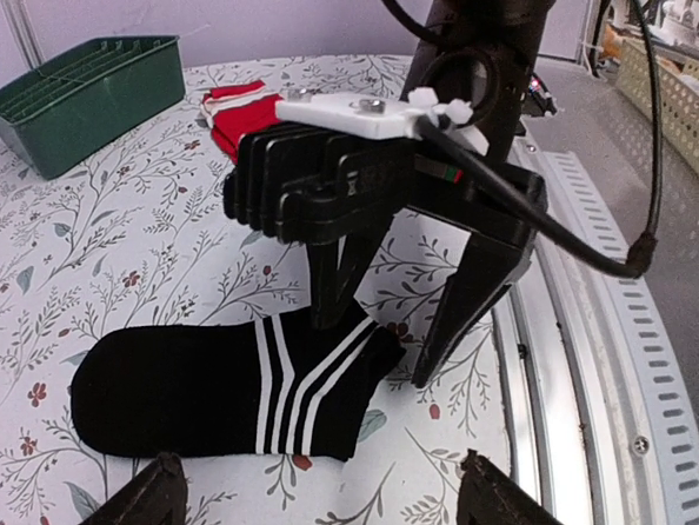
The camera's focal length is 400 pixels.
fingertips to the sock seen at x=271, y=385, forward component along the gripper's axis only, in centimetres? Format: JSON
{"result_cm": 9}
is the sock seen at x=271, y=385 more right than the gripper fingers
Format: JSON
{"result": false}
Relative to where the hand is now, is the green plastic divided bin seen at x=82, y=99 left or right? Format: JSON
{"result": "left"}
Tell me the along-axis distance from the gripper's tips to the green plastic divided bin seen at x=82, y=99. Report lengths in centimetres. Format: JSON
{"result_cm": 34}
